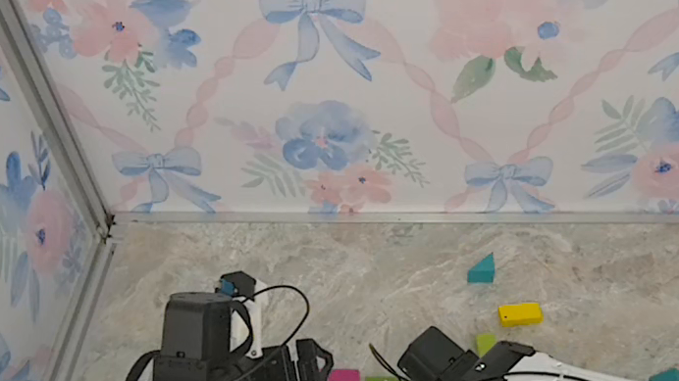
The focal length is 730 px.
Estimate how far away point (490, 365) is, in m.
0.716
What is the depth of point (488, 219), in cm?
126.4
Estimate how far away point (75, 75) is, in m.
1.057
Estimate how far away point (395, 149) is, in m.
1.165
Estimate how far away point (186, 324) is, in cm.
64.8
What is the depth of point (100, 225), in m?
1.253
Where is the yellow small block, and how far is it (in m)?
(511, 316), 1.098 m
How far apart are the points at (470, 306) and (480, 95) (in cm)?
31.6
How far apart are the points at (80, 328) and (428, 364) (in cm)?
61.7
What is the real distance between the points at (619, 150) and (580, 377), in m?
0.636
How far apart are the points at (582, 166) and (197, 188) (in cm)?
64.0
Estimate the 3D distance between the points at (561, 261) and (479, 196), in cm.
18.2
